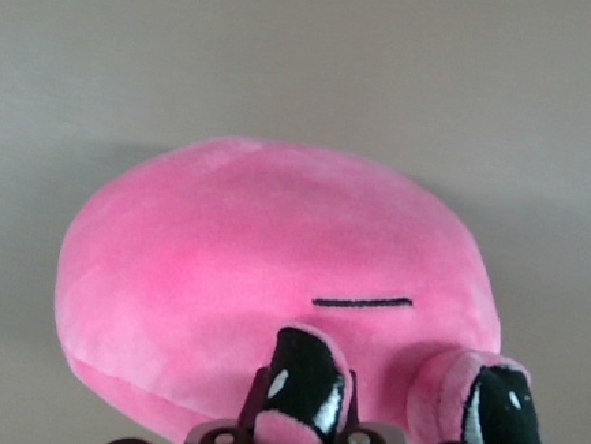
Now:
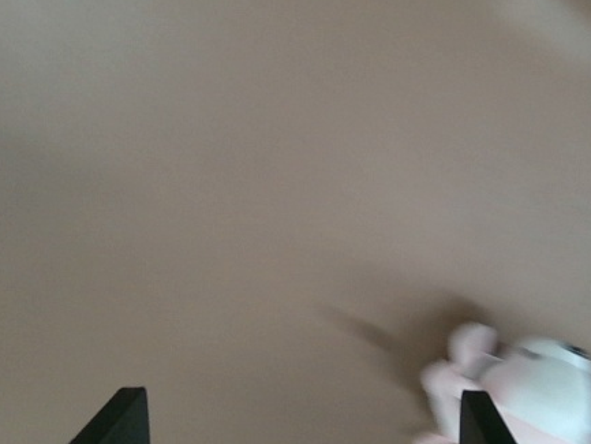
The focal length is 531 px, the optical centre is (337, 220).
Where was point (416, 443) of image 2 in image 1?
out of view
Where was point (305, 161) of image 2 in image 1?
[570, 286]
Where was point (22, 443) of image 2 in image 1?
out of view
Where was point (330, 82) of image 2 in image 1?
[573, 171]
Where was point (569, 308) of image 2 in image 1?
out of view
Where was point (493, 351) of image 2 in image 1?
out of view
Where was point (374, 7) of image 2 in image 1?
out of view
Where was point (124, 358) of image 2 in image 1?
out of view
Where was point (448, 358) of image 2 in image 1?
out of view
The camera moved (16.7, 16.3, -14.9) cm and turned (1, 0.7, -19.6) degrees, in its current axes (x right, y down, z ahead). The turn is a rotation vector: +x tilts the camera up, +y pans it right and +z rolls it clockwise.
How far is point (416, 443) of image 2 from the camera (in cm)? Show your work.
Same point in image 1: out of view, so can't triangulate
Estimated depth ≈ 58.3 cm
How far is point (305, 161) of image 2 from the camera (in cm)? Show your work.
Same point in image 1: (570, 286)
Lens distortion: small
Corrected for the turn = (570, 286) rotated by (-1, -0.7, 19.6) degrees = (526, 368)
Disparity in x = 526 − 305 = 221 px
Pixels from centre = 526 − 337 = 189 px
Depth = (focal length × move right − pixels from centre × move ahead) / disparity = (531 × 16.7 − 189 × (-14.9)) / 221 = (8867.7 − (-2816.1)) / 221 = 11683.8 / 221 = 52.9 cm
